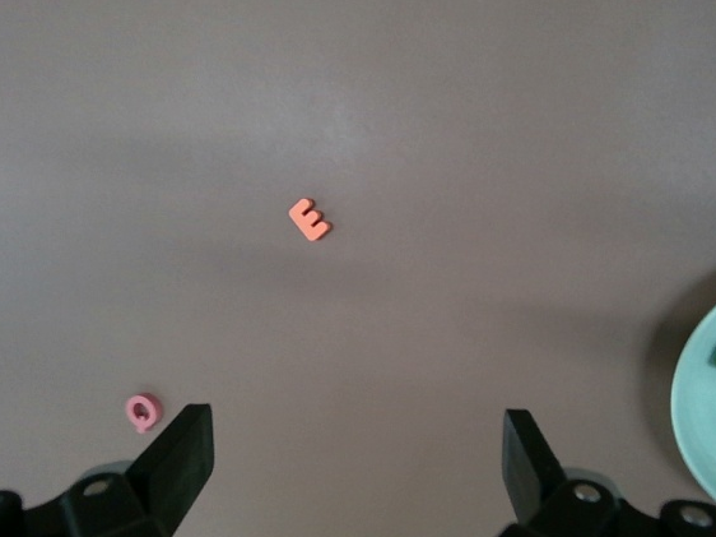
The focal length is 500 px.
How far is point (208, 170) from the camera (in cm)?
41.6
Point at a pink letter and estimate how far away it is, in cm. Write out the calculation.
Pixel: (143, 413)
Edges: (133, 395), (154, 424)
Size in the image = sqrt((154 - 133)**2 + (424 - 395)**2) = 36 px
Real size ~ 3.4 cm
Depth = focal length * real size / size in the image = 500 * 3.4 / 36 = 47.2 cm
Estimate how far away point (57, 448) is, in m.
0.505
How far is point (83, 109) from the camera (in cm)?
43.5
